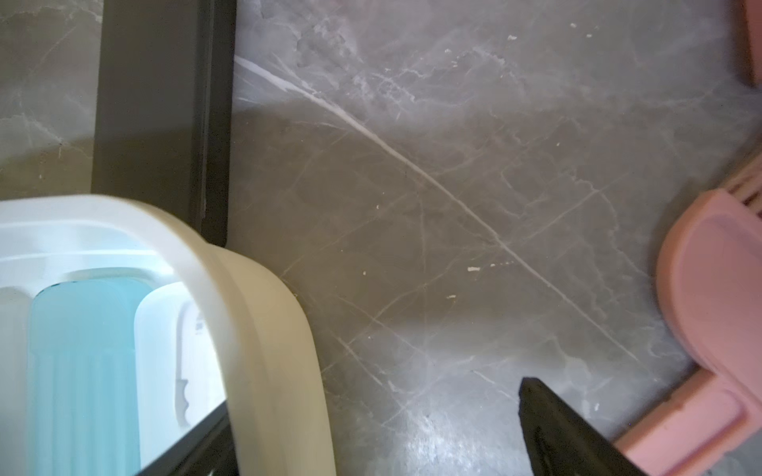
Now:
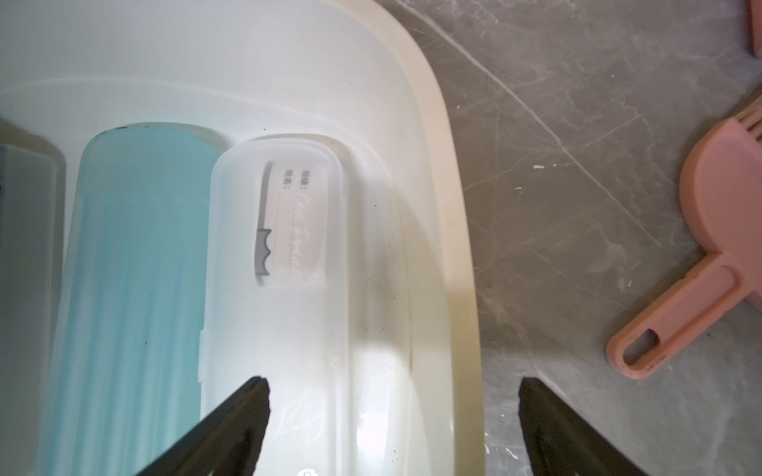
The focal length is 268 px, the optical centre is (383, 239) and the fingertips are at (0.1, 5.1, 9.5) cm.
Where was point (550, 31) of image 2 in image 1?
[476, 99]
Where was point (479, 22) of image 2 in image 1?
[393, 102]
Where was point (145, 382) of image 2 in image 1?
out of view
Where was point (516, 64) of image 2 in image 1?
[439, 146]
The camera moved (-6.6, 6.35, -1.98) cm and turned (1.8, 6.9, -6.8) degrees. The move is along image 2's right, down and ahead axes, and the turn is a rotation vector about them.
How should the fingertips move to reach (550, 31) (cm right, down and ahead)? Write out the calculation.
Same point in image 1: (476, 99)
Lens distortion: small
Corrected for the turn = (476, 99) rotated by (-1.8, -6.9, 6.8) degrees = (455, 124)
Shift in x = 455 - 550 = -95 px
Pixels from centre = 455 - 383 = 72 px
Depth = (focal length * move right - pixels from centre * move ahead) / shift = (268 * (-6.6) - 72 * (-1.98)) / (-95) = (-1768.8 - (-142.56)) / (-95) = -1626.24 / (-95) = 17.1 cm
Right of the camera: about 10.6 cm
Down from the camera: about -12.4 cm
Offset = (right, down, depth) - fingertips = (10.6, -12.4, 17.1) - (0.1, 5.1, 9.5) = (10.5, -17.5, 7.6) cm
Would the fingertips close on that exact spot? no
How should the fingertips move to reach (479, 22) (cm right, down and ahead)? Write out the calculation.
Same point in image 1: (393, 102)
Lens distortion: small
Corrected for the turn = (393, 102) rotated by (-1.8, -6.9, 6.8) degrees = (376, 113)
Shift in x = 376 - 479 = -103 px
Pixels from centre = 376 - 383 = -7 px
Depth = (focal length * move right - pixels from centre * move ahead) / shift = (268 * (-6.6) - (-7) * (-1.98)) / (-103) = (-1768.8 - 13.86) / (-103) = -1782.66 / (-103) = 17.3 cm
Right of the camera: about 6.2 cm
Down from the camera: about -13.1 cm
Offset = (right, down, depth) - fingertips = (6.2, -13.1, 17.3) - (0.1, 5.1, 9.5) = (6.1, -18.2, 7.8) cm
Would the fingertips close on that exact spot? no
